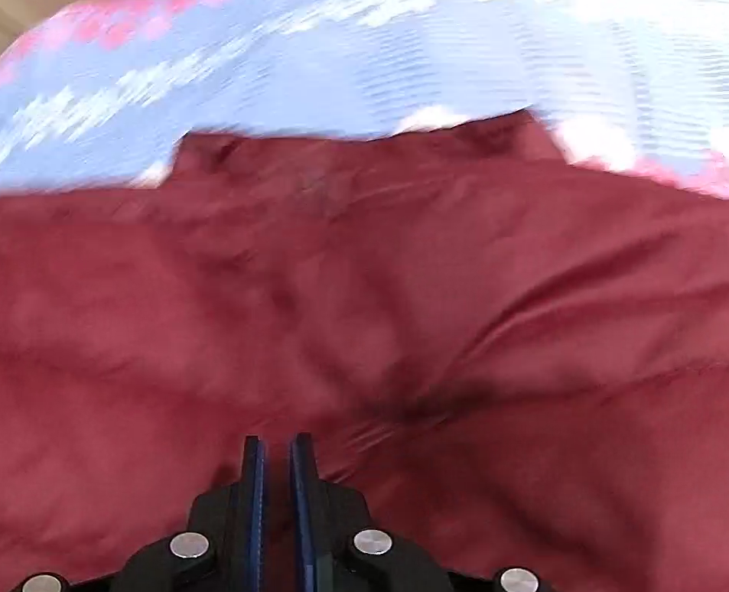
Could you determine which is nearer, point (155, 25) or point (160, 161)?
point (160, 161)

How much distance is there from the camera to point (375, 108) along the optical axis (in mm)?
239

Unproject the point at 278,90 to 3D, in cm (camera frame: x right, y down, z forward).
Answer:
(-4.8, -12.6, 26.8)

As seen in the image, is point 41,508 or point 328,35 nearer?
point 41,508

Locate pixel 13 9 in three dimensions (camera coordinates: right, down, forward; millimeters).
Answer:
(-367, -340, 348)

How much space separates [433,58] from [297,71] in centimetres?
8.4

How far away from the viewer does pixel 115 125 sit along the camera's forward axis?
31.1 cm

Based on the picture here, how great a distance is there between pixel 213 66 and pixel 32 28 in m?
0.294

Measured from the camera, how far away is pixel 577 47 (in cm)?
23.0

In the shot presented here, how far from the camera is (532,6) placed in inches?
9.85

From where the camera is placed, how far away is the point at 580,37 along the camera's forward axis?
234 mm

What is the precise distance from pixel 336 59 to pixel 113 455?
249mm

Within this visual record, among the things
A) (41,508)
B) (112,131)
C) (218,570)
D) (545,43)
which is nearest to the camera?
(218,570)

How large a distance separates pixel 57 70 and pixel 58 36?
50mm

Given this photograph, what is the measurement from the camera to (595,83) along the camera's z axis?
21.8 cm

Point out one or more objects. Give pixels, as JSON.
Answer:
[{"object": "jacket", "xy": [193, 342]}]

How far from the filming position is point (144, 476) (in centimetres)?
11.7

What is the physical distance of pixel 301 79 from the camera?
26.6 cm
